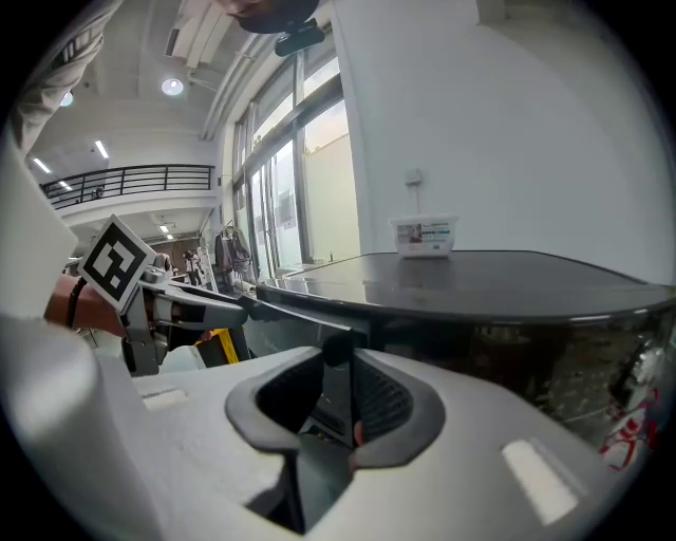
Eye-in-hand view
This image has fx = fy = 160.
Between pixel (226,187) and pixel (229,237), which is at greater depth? pixel (226,187)
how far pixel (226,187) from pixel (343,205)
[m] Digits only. 3.50
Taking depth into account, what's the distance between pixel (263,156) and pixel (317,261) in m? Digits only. 2.04
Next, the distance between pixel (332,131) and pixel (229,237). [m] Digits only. 2.47
